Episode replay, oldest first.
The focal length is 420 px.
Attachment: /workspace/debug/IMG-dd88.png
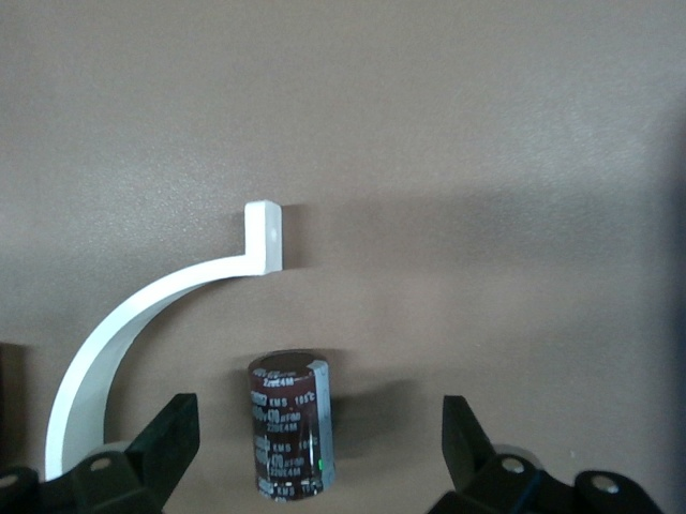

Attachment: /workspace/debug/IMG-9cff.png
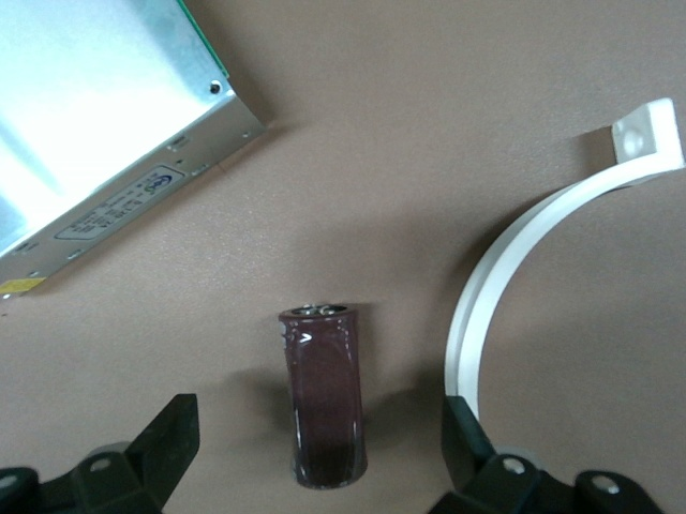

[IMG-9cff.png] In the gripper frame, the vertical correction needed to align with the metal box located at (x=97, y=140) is 10 centimetres up.
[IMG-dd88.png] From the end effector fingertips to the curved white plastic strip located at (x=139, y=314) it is 8 centimetres.
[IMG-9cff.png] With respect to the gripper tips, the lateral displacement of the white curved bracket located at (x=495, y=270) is 6 centimetres to the right.
